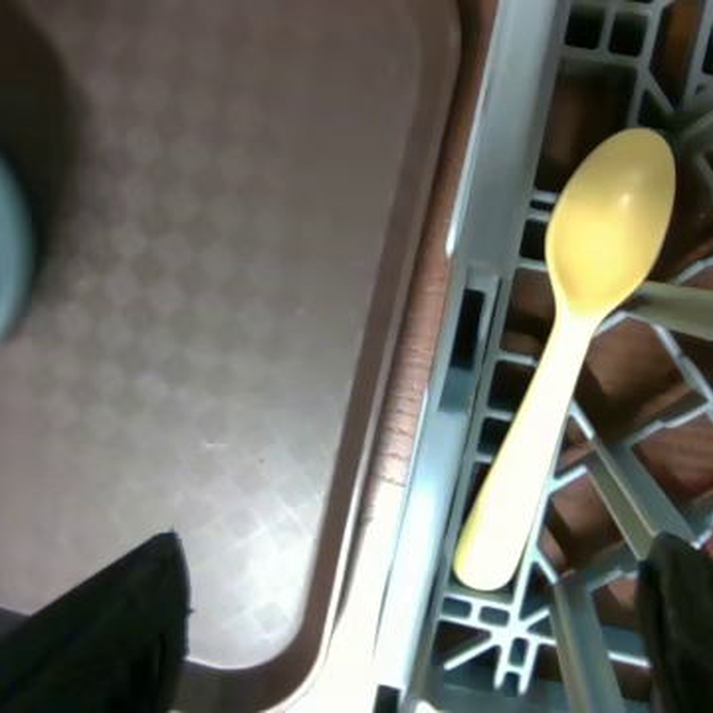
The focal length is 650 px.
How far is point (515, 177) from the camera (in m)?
0.13
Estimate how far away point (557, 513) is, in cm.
23.2
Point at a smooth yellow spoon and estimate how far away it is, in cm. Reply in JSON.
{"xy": [612, 214], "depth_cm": 17.8}
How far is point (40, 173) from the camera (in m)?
0.24
